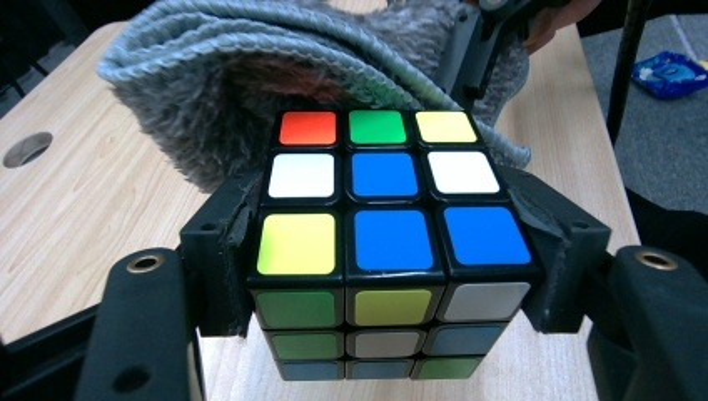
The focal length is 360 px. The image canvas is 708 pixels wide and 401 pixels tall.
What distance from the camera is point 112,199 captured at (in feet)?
0.971

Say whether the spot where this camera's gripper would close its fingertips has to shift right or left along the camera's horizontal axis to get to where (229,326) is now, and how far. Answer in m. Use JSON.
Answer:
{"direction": "left", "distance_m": 0.036}

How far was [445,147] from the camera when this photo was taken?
3.75 inches

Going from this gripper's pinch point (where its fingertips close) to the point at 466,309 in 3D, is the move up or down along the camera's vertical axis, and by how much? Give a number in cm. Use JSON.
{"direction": "down", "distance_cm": 2.2}

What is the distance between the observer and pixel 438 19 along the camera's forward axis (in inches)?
4.51

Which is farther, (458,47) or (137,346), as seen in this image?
(458,47)

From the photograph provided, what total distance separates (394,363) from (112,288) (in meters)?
0.070

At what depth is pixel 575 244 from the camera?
0.068 metres

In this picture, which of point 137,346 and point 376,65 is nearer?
point 137,346

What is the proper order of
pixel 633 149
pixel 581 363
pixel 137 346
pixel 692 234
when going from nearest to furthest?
pixel 137 346, pixel 581 363, pixel 692 234, pixel 633 149

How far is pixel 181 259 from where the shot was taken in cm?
7.3

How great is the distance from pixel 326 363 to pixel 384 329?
0.91 inches

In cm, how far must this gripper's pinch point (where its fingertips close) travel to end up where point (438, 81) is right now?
4.5

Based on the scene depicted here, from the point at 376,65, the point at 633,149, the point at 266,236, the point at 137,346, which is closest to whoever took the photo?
the point at 137,346

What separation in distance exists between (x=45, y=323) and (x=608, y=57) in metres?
1.619

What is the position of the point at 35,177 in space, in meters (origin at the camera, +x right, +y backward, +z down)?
(-0.296, -0.334, -0.021)

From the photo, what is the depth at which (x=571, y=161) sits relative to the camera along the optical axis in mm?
238

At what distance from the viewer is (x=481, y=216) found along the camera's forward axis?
0.264 feet

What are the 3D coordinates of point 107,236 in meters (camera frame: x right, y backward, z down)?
(-0.187, -0.273, 0.027)

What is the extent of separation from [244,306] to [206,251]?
16 mm

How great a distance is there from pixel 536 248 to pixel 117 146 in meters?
0.377

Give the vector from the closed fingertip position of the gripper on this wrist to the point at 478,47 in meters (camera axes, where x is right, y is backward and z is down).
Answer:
(0.031, -0.008, -0.053)

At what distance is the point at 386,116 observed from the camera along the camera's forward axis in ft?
0.359

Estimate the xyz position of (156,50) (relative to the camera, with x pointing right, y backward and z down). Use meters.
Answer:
(-0.048, -0.087, -0.036)

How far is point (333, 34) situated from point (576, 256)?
79 mm

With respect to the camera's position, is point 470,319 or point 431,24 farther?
point 431,24

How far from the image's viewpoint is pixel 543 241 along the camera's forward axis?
0.074 metres
